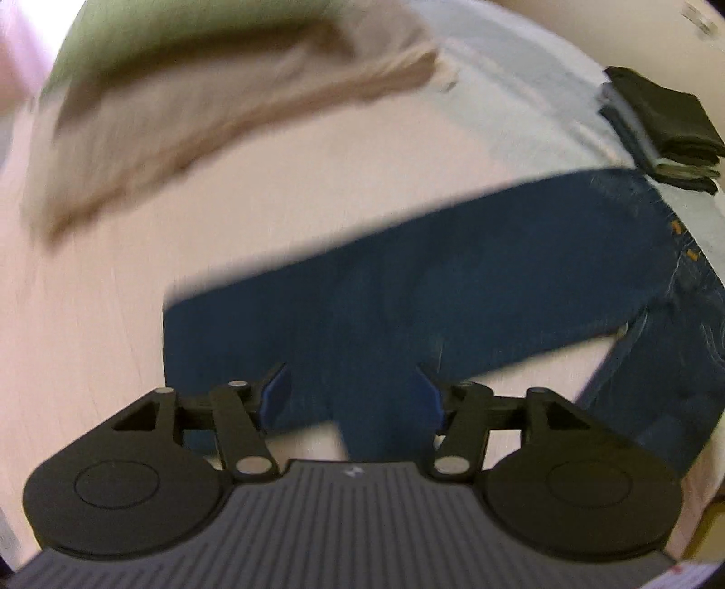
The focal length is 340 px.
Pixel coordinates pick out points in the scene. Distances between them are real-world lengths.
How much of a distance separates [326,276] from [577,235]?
1.054ft

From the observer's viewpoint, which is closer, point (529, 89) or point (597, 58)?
point (529, 89)

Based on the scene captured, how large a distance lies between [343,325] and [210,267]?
166 mm

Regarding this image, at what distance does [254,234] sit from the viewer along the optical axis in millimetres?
366

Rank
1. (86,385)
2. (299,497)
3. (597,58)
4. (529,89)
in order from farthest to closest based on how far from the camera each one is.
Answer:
(597,58) → (529,89) → (86,385) → (299,497)

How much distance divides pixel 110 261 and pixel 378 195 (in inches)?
13.51

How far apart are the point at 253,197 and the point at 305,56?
0.214 m

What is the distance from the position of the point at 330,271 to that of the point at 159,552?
311 mm

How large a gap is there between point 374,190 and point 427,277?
136mm

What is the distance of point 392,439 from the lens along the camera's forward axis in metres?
0.279

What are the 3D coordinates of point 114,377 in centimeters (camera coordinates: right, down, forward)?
(-27.4, 8.2, 29.1)

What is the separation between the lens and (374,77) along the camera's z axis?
0.402 metres

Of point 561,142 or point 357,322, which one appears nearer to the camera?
point 357,322

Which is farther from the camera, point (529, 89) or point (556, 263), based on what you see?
point (529, 89)

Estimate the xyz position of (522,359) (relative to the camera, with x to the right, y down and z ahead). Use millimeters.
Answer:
(158, 57, 308)

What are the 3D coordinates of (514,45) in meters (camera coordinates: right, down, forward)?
(0.393, -0.674, 0.622)

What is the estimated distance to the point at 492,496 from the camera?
56 mm

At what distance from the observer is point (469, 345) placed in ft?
1.034

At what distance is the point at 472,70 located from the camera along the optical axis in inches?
21.57

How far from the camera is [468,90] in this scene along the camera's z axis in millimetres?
510

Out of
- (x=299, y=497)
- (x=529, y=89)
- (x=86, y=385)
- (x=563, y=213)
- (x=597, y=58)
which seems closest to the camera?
(x=299, y=497)

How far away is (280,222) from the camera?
373 mm

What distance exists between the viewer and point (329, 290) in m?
0.331
